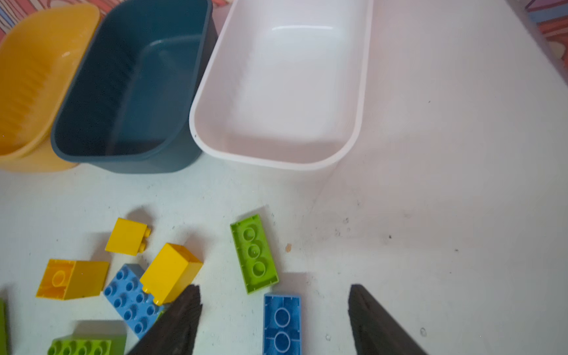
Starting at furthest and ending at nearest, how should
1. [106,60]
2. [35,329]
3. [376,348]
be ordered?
[106,60]
[35,329]
[376,348]

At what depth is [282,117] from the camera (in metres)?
0.273

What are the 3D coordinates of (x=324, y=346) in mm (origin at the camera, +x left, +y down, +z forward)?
(-34, 136, 196)

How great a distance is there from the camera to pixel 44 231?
261 millimetres

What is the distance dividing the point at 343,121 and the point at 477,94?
15.3 centimetres

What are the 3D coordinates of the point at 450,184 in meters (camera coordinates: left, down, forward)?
(-0.166, 0.006, 0.231)

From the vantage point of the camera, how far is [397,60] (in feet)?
0.944

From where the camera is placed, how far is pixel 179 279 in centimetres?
20.0

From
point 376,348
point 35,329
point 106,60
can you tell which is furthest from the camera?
point 106,60

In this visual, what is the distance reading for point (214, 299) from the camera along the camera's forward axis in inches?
8.56

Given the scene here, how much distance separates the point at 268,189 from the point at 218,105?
10.7 centimetres

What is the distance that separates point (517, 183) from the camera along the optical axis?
225 millimetres

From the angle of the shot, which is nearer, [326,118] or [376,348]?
[376,348]

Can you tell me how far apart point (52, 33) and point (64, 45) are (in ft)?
0.066

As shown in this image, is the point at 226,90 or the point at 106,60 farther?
the point at 106,60

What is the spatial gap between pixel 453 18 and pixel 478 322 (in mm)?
333

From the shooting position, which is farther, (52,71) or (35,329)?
(52,71)

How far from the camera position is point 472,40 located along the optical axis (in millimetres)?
287

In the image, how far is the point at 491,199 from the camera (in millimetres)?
223

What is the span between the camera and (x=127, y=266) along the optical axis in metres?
0.218

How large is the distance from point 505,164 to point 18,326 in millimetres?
535

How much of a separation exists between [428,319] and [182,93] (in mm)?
366

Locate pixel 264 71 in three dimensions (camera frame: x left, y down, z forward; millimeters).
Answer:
(29, -138, 301)
